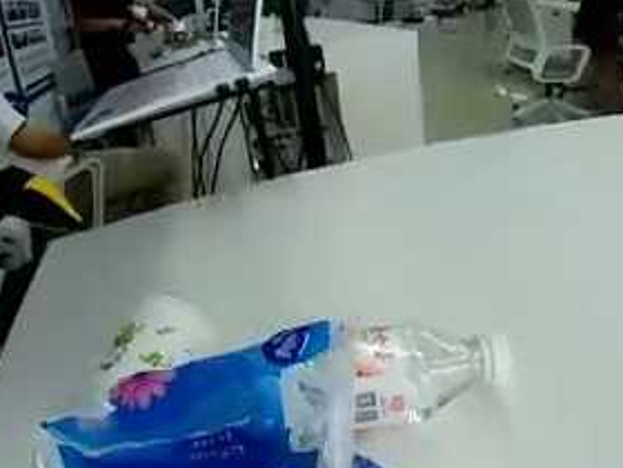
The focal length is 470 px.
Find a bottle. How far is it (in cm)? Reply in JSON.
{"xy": [412, 368], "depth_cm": 25.3}
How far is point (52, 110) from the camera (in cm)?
343.0
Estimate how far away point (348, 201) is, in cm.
54.5
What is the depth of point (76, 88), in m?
3.69
